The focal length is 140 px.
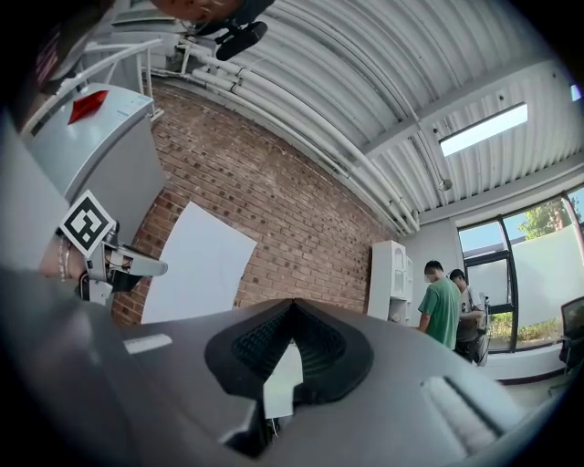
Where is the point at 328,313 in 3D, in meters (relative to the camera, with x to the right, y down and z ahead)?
(0.022, 0.053, 0.080)

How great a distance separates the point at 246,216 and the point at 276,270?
0.445 m

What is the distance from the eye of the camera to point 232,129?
1034mm

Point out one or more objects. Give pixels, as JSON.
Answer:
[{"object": "sheet", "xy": [197, 264]}]

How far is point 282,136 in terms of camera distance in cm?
132.1

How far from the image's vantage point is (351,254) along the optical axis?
146.6 cm

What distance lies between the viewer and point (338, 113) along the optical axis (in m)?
1.219

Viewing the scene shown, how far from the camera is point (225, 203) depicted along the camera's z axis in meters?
0.887

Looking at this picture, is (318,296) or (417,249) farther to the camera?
(417,249)

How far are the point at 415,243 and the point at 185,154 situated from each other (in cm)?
333.0

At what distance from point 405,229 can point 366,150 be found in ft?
5.276

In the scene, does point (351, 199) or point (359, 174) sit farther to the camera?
point (351, 199)

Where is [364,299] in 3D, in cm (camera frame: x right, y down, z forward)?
(82.4, 80.5, 143.0)

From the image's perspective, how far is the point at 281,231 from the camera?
107.1 cm

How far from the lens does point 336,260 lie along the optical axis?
131.5 cm

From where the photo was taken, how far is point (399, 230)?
2306mm

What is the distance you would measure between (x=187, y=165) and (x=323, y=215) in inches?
48.86

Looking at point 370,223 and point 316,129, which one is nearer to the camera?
point 316,129
